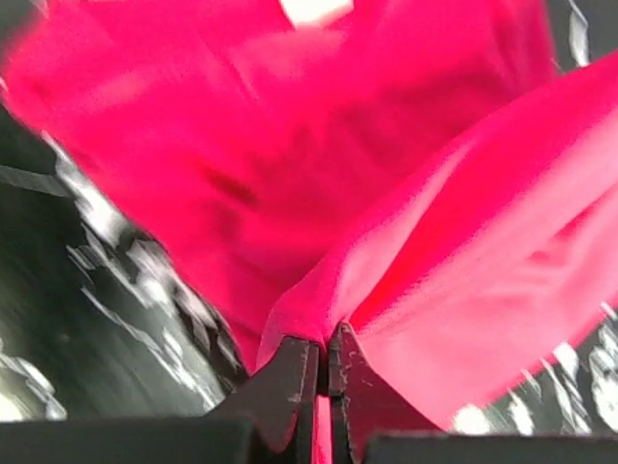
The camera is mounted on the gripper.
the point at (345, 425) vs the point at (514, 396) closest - The point at (345, 425).
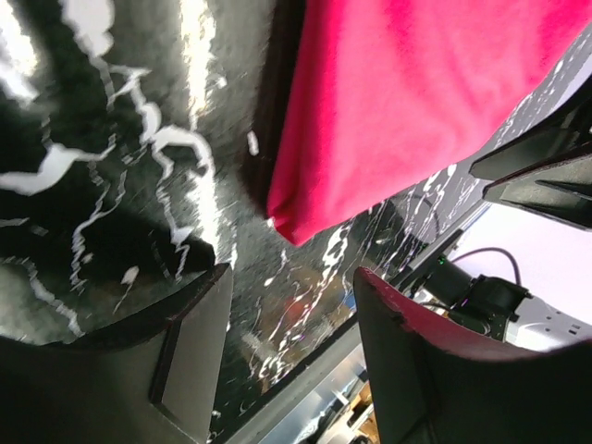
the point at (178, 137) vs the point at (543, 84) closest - The point at (178, 137).
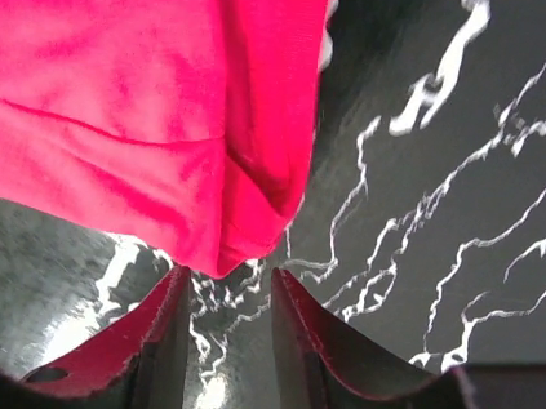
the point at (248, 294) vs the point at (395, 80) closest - The point at (395, 80).
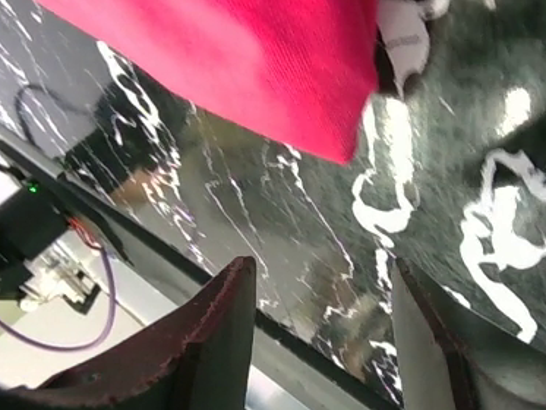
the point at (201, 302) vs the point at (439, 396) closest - The point at (439, 396).
